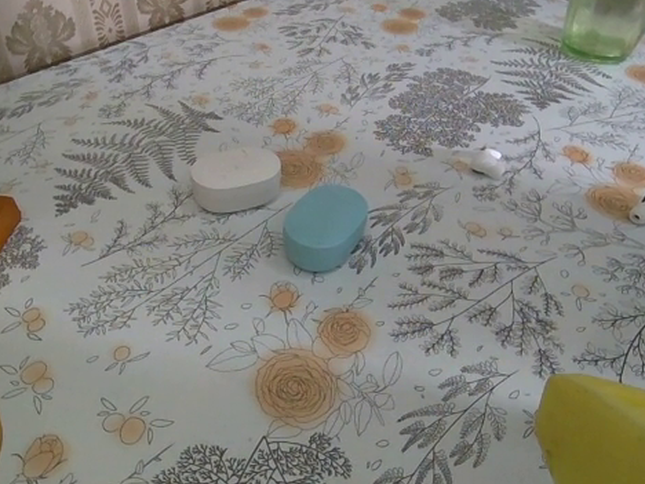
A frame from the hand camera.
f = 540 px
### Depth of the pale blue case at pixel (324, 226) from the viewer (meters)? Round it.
0.31m

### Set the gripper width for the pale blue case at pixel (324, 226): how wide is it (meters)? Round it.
0.04m

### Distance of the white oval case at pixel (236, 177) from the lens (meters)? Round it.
0.34m

